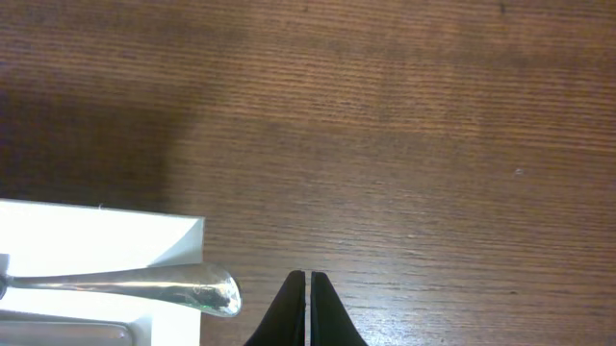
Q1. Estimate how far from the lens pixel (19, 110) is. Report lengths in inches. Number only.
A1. 6.0

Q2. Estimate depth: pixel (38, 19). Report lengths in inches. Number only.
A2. 5.8

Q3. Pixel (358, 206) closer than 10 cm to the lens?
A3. nope

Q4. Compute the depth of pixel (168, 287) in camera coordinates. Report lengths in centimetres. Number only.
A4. 12.3

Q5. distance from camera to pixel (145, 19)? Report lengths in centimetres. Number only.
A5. 15.0

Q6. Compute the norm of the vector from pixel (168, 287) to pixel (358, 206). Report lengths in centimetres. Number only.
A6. 10.1

